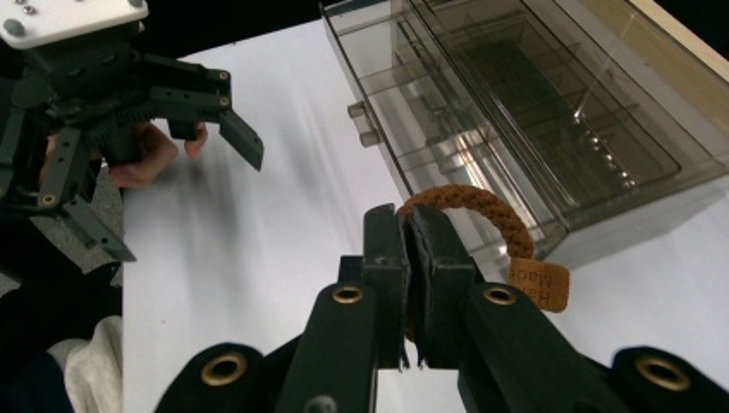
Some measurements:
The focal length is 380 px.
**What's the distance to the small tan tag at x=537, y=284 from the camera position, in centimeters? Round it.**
The small tan tag at x=537, y=284 sits about 9 cm away.

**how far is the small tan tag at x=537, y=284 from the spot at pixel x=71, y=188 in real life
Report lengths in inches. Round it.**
Somewhere around 9 in.

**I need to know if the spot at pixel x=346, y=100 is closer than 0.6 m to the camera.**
yes

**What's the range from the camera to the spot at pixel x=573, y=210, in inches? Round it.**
Around 7 in.

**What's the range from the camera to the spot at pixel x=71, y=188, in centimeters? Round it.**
Somewhere near 20 cm.

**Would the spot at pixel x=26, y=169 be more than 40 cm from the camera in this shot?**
no

